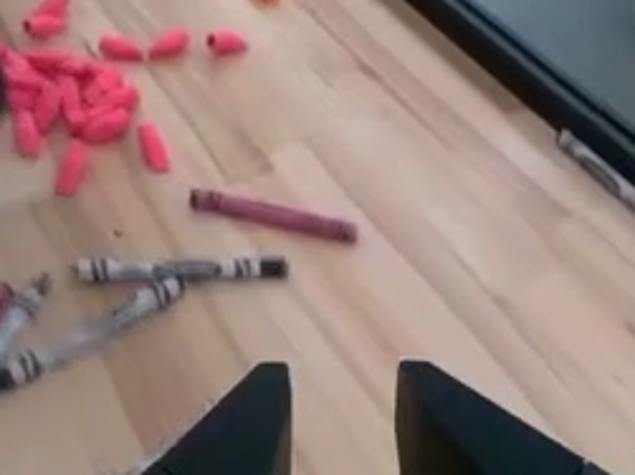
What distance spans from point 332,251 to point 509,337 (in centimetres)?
8.6

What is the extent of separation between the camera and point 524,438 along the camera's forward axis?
0.270ft

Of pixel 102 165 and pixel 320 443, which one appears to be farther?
pixel 102 165

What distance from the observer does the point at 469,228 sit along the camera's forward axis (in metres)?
0.395

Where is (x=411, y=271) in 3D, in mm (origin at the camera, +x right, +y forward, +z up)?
(41, 371, -16)

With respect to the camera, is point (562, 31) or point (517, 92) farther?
point (562, 31)

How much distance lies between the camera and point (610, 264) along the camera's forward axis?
0.391 metres

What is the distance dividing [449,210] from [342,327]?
0.093 meters

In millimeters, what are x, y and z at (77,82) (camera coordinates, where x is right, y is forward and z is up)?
(-126, 424, 81)

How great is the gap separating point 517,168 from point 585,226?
48 millimetres

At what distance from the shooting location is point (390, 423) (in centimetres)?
31.5

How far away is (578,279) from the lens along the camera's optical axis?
0.380 metres

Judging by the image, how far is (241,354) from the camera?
32.8 cm

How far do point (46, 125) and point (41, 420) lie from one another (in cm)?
16.5

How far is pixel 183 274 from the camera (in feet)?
1.144

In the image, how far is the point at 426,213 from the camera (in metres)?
0.398

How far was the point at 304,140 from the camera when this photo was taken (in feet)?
1.395

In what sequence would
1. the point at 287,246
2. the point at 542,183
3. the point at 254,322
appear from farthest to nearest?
the point at 542,183 > the point at 287,246 > the point at 254,322

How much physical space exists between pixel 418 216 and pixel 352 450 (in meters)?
0.133

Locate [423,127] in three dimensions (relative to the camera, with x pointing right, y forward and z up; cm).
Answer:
(5.6, 44.6, 5.9)

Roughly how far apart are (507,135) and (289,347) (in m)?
0.190

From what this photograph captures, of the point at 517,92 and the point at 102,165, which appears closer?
the point at 102,165

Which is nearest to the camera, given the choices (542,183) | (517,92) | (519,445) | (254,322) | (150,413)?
(519,445)
